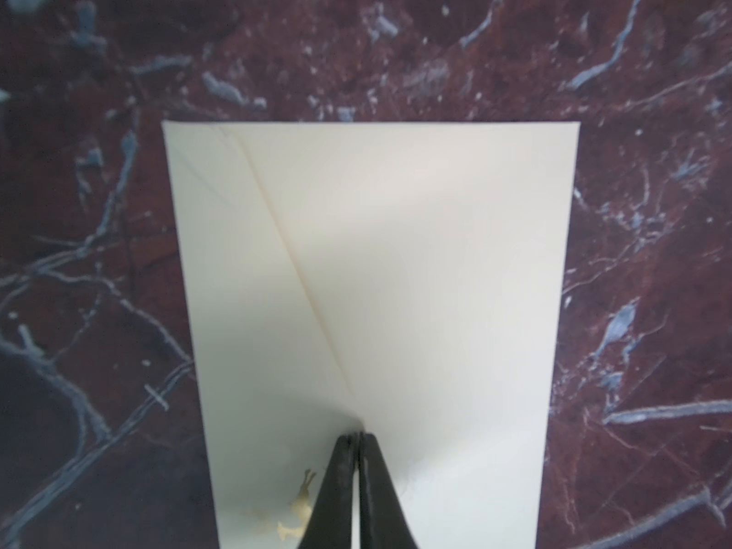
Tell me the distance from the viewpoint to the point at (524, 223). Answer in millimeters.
I'd estimate 93 mm.

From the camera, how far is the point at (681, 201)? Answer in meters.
The point at (681, 201) sits about 0.099 m away.

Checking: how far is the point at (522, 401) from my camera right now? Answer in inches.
Looks like 4.1 in.

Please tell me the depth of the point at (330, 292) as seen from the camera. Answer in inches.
The point at (330, 292) sits about 3.4 in away.

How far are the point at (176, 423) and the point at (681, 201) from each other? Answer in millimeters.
Roughly 166 mm in a straight line.

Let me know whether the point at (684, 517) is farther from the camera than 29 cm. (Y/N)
N

